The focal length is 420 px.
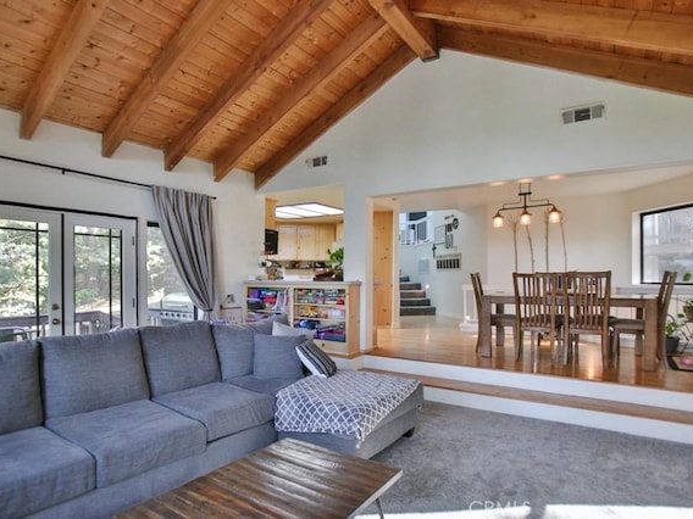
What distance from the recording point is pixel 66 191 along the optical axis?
4150 millimetres

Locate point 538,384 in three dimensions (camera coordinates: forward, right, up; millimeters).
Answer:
(4041, 1856, -1207)

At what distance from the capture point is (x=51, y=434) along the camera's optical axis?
230 centimetres

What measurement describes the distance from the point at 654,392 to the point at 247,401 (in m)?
3.36

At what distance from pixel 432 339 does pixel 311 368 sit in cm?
331

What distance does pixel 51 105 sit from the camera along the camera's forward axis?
3.86 m

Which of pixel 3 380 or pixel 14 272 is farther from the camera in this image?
pixel 14 272

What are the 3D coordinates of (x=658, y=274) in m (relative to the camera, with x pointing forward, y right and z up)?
(6.36, 4.77, -0.23)

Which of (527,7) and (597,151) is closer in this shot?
(527,7)

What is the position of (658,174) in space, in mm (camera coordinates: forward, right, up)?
(5645, 4230, 1150)

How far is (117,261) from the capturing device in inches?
181

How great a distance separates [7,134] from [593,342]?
290 inches

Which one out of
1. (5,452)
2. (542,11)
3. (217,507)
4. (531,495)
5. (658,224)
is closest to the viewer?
(217,507)

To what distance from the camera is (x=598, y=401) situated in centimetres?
369

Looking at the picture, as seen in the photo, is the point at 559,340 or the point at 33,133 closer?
the point at 33,133

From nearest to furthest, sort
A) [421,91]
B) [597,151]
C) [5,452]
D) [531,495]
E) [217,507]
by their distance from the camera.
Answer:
[217,507] → [5,452] → [531,495] → [597,151] → [421,91]

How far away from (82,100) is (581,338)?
7.16m

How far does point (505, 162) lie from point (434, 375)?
7.93 feet

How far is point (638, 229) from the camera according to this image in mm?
6675

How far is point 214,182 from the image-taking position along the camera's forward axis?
221 inches

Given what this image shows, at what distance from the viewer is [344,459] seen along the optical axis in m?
2.05

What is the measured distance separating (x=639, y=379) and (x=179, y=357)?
13.1 feet

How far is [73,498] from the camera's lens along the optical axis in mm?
1998
